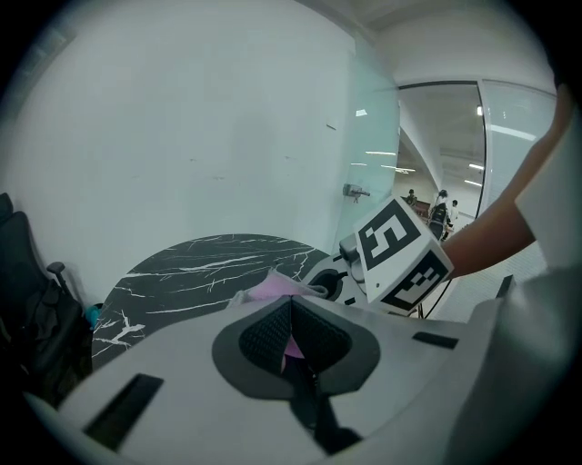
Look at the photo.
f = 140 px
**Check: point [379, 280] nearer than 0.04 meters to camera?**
Nope.

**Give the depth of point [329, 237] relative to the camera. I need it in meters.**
1.084

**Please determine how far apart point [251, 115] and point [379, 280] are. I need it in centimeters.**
81.3

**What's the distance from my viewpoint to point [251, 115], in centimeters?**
55.3

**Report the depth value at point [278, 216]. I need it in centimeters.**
81.1

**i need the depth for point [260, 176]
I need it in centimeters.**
69.0

